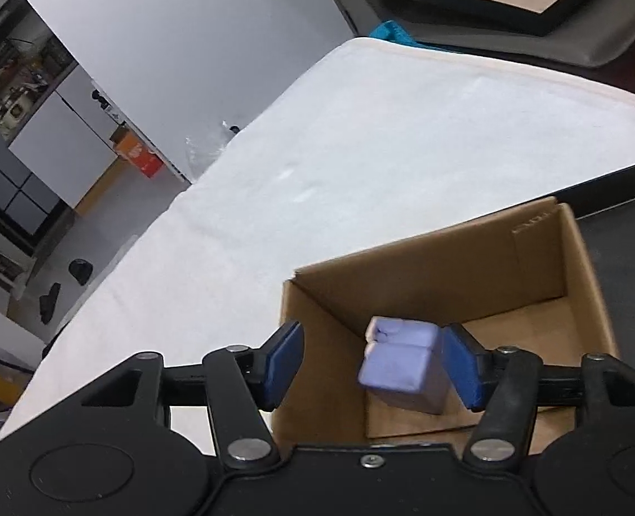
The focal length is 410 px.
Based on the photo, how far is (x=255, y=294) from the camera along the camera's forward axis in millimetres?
399

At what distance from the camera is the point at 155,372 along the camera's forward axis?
0.085m

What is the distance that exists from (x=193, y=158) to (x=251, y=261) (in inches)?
42.02

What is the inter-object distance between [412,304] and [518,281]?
63mm

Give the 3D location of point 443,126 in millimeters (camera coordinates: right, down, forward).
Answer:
(122, -130, 380)

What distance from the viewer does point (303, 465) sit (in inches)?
2.24

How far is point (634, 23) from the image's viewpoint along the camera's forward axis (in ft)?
1.133

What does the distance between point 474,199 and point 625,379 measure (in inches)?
10.45

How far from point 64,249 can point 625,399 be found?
2812 mm

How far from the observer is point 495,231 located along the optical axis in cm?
18.3

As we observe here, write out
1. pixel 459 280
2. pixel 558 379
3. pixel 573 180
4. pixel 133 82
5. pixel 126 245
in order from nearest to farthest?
pixel 558 379, pixel 459 280, pixel 573 180, pixel 133 82, pixel 126 245

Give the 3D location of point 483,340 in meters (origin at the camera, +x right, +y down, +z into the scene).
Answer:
(0.101, 0.052, 0.237)

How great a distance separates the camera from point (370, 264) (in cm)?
21.2

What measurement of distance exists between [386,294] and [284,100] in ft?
1.508

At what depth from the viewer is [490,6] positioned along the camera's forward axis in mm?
420

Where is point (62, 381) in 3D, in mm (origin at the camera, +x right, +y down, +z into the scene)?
(-405, 198, 541)

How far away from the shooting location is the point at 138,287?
0.542 meters

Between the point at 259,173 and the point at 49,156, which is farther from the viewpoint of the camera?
the point at 49,156

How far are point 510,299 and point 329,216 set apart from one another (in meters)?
0.215

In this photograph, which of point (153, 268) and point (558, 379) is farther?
point (153, 268)

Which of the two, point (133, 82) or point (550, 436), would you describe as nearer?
point (550, 436)

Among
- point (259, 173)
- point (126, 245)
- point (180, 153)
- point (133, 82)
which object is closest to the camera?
point (259, 173)

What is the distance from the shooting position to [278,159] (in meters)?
0.514
